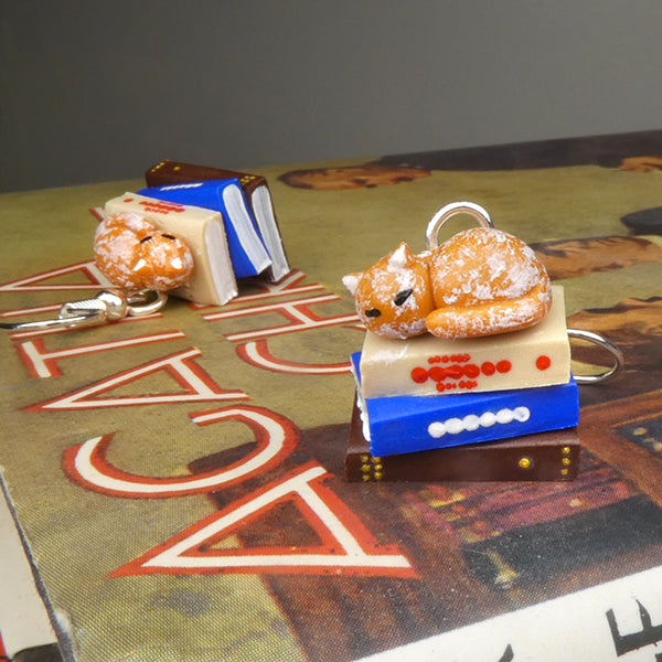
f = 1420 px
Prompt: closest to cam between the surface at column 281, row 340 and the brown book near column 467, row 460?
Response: Weighing the surface at column 281, row 340 against the brown book near column 467, row 460 for camera distance, the nearer is the brown book near column 467, row 460.

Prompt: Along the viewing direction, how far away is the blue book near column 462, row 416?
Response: The camera depth at the blue book near column 462, row 416 is 8.3 cm.

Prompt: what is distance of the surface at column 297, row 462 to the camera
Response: From where the picture was taken, the surface at column 297, row 462 is about 9.0 cm away.

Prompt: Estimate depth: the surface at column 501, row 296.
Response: The surface at column 501, row 296 lies at roughly 8.3 cm from the camera.

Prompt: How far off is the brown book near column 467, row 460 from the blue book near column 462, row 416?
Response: From the blue book near column 462, row 416 to the brown book near column 467, row 460 it is 0.3 cm.

